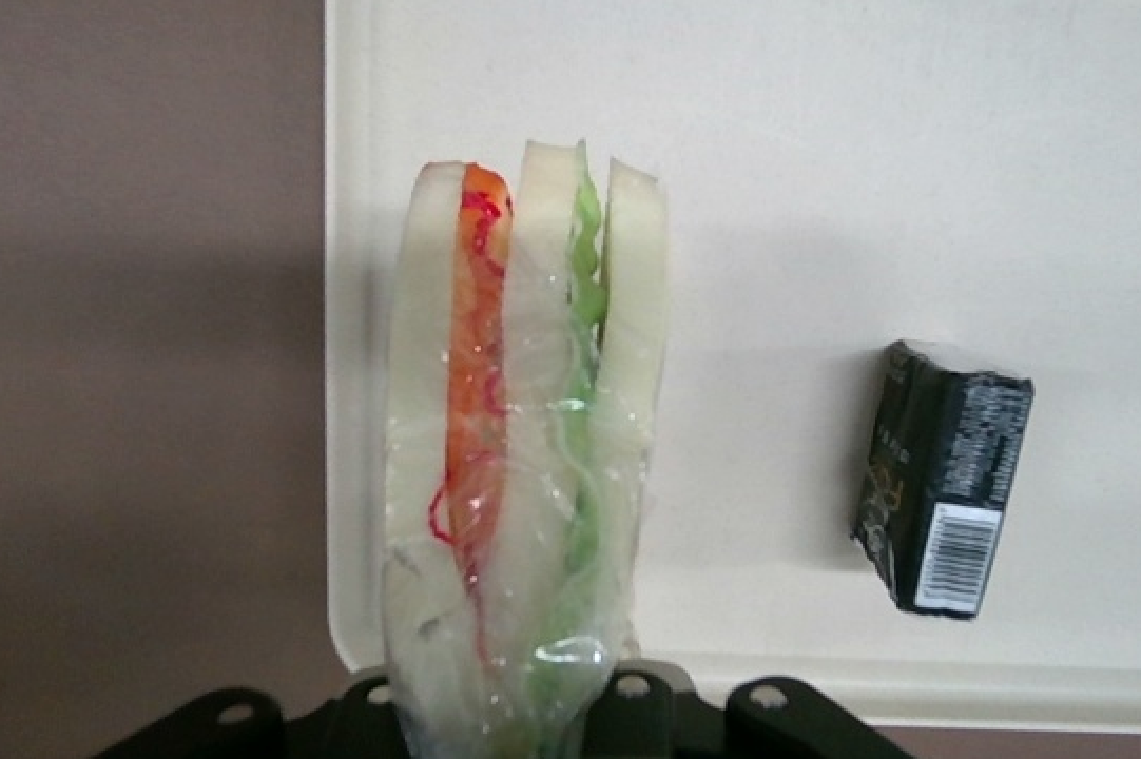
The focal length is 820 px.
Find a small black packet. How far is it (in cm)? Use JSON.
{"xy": [941, 477], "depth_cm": 23.3}
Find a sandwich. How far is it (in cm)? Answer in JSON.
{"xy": [515, 452], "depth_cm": 13.2}
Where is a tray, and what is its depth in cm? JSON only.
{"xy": [1011, 93], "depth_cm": 26.5}
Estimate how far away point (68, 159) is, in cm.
26.4
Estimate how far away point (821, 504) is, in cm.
28.9
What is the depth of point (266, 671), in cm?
29.8
